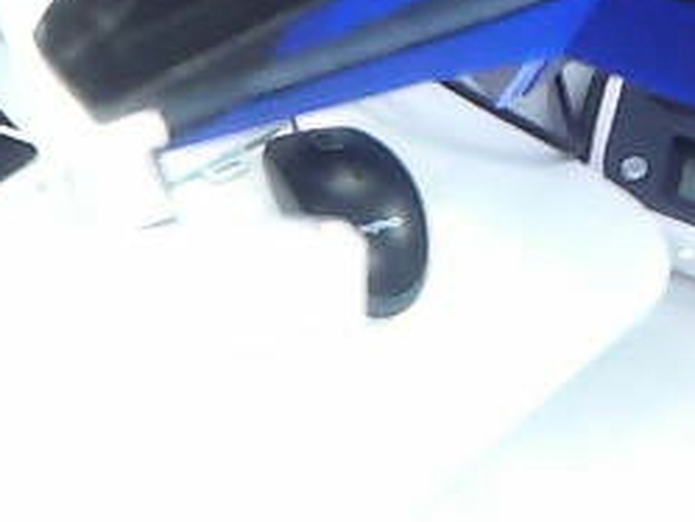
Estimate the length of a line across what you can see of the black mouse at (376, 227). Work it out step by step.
Real size ≈ 9.3 cm
Edges: (298, 132), (423, 283)
Size in the image = sqrt((423 - 298)^2 + (283 - 132)^2) = 196 px
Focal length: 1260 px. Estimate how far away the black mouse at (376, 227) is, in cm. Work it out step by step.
Depth = focal length * real size / size in the image = 1260 * 9.3 / 196 = 59.8 cm
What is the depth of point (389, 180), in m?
0.572
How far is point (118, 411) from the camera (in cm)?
9.6
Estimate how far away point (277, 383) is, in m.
0.096
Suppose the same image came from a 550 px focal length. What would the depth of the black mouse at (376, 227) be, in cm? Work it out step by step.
Depth = focal length * real size / size in the image = 550 * 9.3 / 196 = 26.1 cm
